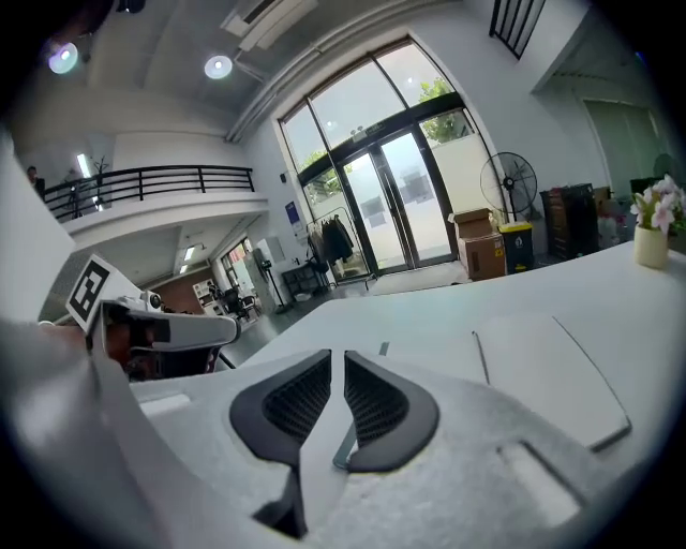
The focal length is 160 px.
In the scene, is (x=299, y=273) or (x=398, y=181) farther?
(x=299, y=273)

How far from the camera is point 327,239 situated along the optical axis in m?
2.855

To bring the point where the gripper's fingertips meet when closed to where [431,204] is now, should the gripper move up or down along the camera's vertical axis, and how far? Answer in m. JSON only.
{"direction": "up", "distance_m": 1.147}

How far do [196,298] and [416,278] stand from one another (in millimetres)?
7246

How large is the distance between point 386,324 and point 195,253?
690.1cm

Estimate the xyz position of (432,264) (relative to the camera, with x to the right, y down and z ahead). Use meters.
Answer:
(1.628, -0.121, 2.599)

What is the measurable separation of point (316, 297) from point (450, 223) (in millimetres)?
2913

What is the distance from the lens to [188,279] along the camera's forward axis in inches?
191.67

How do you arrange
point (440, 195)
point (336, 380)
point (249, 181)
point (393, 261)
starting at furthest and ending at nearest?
point (249, 181), point (393, 261), point (440, 195), point (336, 380)

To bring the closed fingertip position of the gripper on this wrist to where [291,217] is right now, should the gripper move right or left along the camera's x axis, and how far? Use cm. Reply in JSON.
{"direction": "left", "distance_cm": 106.0}

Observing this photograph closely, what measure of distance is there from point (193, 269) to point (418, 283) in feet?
24.291

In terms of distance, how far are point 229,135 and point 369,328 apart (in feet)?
17.520

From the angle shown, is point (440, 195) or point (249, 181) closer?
point (440, 195)

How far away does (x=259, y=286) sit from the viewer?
4026mm

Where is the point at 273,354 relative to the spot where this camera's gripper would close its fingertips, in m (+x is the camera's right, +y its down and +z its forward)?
(-0.160, 0.161, 0.269)

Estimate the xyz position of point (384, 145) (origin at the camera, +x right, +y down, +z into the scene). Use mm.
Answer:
(787, -2187, 2354)

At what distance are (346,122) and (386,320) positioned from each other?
363.3 cm

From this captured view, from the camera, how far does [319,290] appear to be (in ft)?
11.735

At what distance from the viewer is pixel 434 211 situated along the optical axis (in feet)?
7.702

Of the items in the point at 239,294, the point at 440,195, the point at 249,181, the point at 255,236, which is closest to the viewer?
the point at 440,195

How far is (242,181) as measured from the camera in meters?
3.412

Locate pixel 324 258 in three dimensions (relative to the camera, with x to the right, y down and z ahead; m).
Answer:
(-0.274, -0.230, 3.013)

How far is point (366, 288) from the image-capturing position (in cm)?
284.4

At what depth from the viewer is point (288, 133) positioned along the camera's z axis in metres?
3.103

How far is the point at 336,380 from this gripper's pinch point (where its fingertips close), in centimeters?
19.1

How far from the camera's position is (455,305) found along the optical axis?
30.9 centimetres

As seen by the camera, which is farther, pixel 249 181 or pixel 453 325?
pixel 249 181
